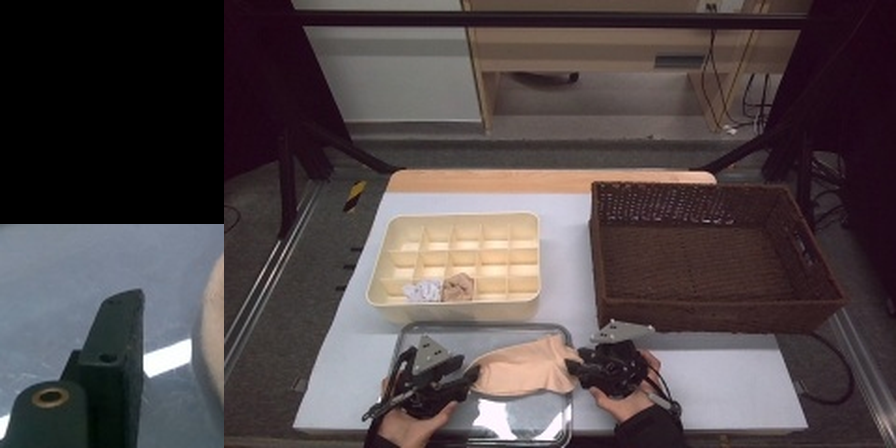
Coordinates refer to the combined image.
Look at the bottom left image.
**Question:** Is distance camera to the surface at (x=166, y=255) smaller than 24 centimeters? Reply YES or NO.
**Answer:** YES

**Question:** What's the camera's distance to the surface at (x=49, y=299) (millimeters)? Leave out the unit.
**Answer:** 128

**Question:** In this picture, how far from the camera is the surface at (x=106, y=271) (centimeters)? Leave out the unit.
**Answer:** 13.1

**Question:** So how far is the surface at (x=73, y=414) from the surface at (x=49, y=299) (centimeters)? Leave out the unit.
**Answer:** 6.7

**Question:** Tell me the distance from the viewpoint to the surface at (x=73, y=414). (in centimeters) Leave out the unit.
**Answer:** 6.5

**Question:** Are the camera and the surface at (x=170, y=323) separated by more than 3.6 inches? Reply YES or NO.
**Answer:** YES

